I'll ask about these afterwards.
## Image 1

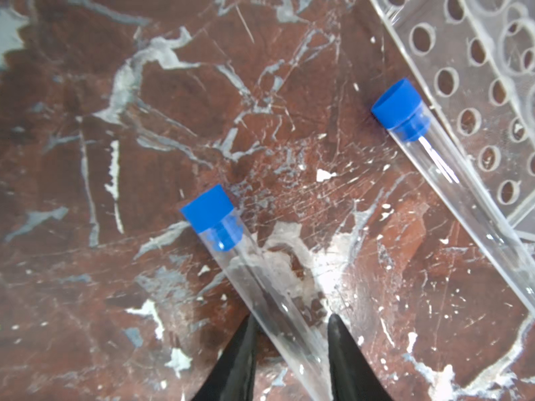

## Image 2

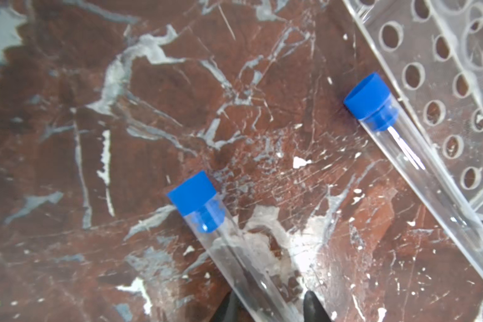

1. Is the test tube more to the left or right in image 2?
right
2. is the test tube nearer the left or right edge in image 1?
right
